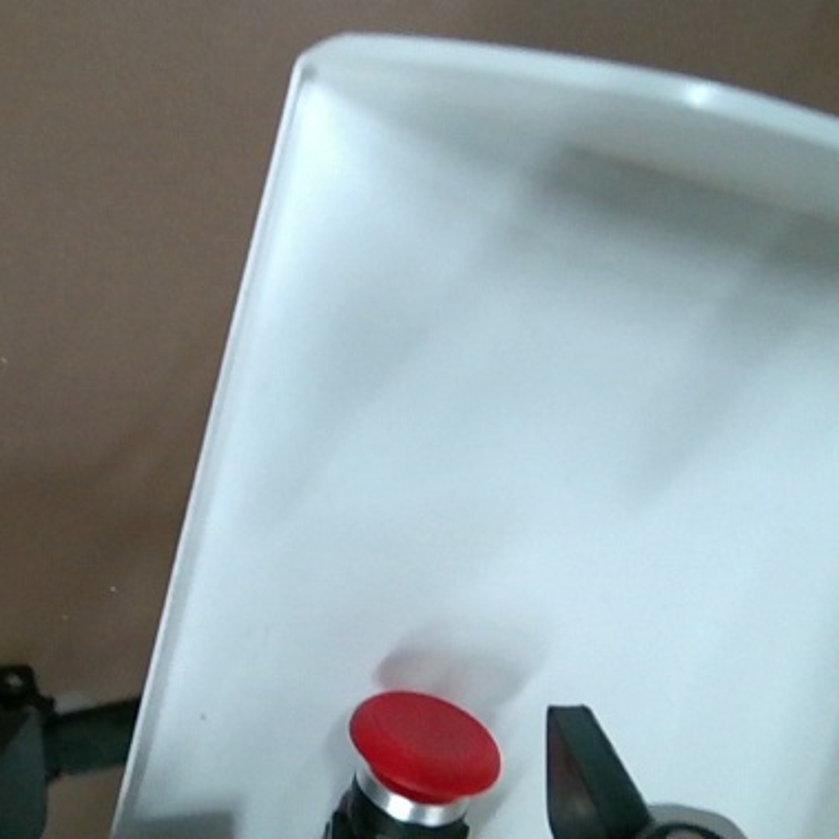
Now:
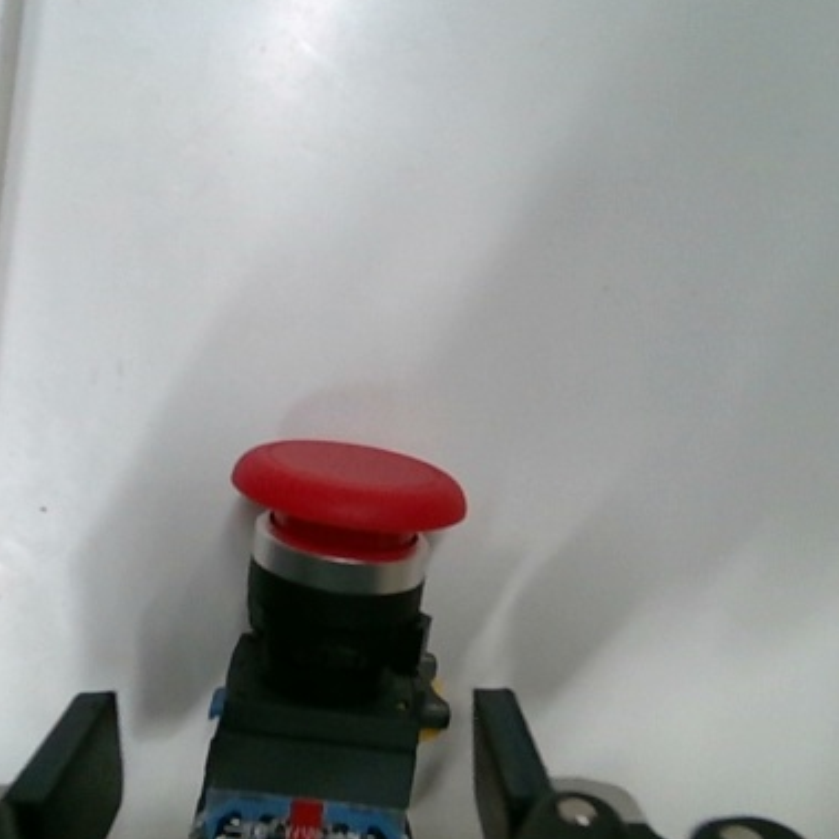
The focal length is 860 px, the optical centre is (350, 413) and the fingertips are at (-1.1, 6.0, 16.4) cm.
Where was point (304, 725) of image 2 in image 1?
out of view
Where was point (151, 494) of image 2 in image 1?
[279, 709]
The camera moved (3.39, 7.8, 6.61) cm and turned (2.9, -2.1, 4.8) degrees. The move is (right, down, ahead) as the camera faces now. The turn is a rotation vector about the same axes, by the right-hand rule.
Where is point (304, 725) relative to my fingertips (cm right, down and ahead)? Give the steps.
In image 1: out of view, so can't triangulate
Depth ≈ 13.4 cm
Right of the camera = (x − centre x) × depth ÷ focal length = (304 − 350) × 13.4 ÷ 860 = -0.7 cm
Down from the camera = (y − centre y) × depth ÷ focal length = (725 − 413) × 13.4 ÷ 860 = 4.9 cm
Offset = (right, down, depth) − fingertips = (-0.7, 4.9, 13.4) − (-1.1, 6.0, 16.4) = (0.4, -1.1, -3.0) cm
Would the fingertips close on that exact spot? maybe
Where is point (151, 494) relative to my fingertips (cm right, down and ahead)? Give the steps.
In image 1: (279, 709)
Lens distortion: small
Without the rotation = (279, 709) rotated by (-2.9, 2.1, -4.8) degrees = (337, 762)
Disparity in y = 762 − 494 = 268 px
Pixels from centre = 762 − 413 = 349 px
Depth = (focal length × move down − pixels from centre × move ahead) ÷ disparity = (860 × 7.8 − 349 × 6.61) ÷ 268 = (6708 − 2306.89) ÷ 268 = 4401.11 ÷ 268 = 16.4 cm
Right of the camera = (x − centre x) × depth ÷ focal length = (151 − 350) × 16.4 ÷ 860 = -3.8 cm
Down from the camera = (y − centre y) × depth ÷ focal length = (494 − 413) × 16.4 ÷ 860 = 1.5 cm
Offset = (right, down, depth) − fingertips = (-3.8, 1.5, 16.4) − (-1.1, 6.0, 16.4) = (-2.7, -4.5, 0.0) cm
Would the fingertips close on that exact spot? no
